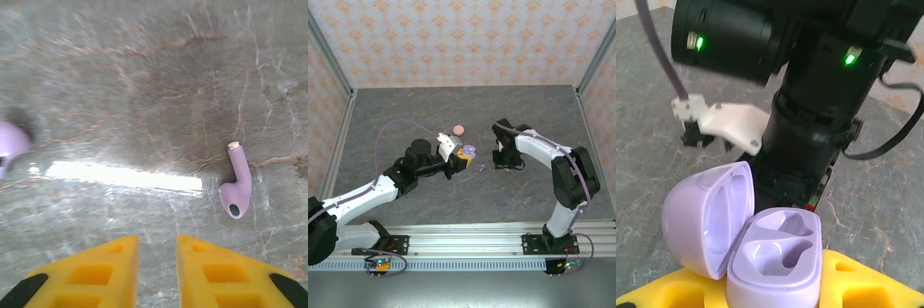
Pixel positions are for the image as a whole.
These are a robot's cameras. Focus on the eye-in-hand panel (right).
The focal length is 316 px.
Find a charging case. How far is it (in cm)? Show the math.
Pixel: (774, 269)
Edge pixels: (674, 253), (821, 253)
Size in pixels = 821 - 674 = 147 px
True size ≈ 3.3 cm
Depth = focal length · true size / size in pixels = 316 · 3.3 / 147 = 7.1 cm
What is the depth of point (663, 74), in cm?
53.1
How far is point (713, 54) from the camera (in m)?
0.178
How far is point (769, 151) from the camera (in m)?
0.233
